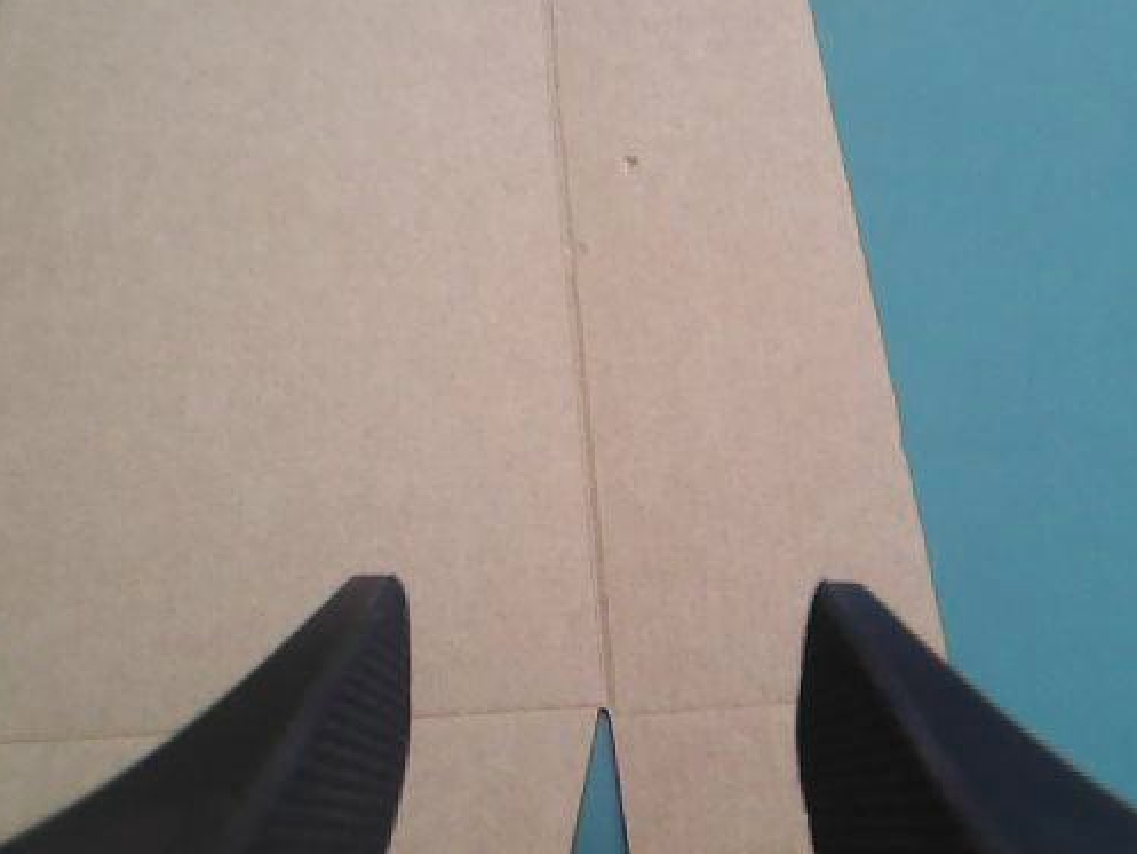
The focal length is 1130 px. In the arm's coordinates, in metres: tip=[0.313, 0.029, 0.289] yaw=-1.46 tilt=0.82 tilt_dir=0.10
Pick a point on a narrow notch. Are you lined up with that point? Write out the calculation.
Narrow notch: at (598, 804)
Spot straight below the gripper: (586, 818)
Gap right in the image: about 0.002 m
Gap up in the image: about 0.004 m
Image right, in the arm's axes = (cos(yaw), sin(yaw)) = (cos(-1.46), sin(-1.46)) = (0.111, -0.994)
Image up, in the arm's axes = (-sin(yaw), cos(yaw)) = (0.994, 0.111)
Move = gap right * image right + gap up * image up = 0.002 * (0.111, -0.994) + 0.004 * (0.994, 0.111) = (0.004, -0.002) m
Target = tip + move = (0.313, 0.029) + (0.004, -0.002) = (0.317, 0.027) m
Distance to move = sqrt(0.004^2 + (-0.002)^2) = 0.004 m
Lined up (within 0.02 m)? 0.004 < 0.02, so yes
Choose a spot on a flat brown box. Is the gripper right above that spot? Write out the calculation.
Flat brown box: at (277, 323)
Spot straight below the gripper: (586, 818)
Gap right in the image: about -0.099 m
Gap up in the image: about 0.141 m
Image right, in the arm's axes = (cos(yaw), sin(yaw)) = (cos(-1.46), sin(-1.46)) = (0.111, -0.994)
Image up, in the arm's axes = (-sin(yaw), cos(yaw)) = (0.994, 0.111)
Move = gap right * image right + gap up * image up = -0.099 * (0.111, -0.994) + 0.141 * (0.994, 0.111) = (0.129, 0.114) m
Target = tip + move = (0.313, 0.029) + (0.129, 0.114) = (0.442, 0.143) m
Distance to move = sqrt(0.129^2 + 0.114^2) = 0.172 m
Lined up (within 0.02 m)? 0.172 >= 0.02, so no
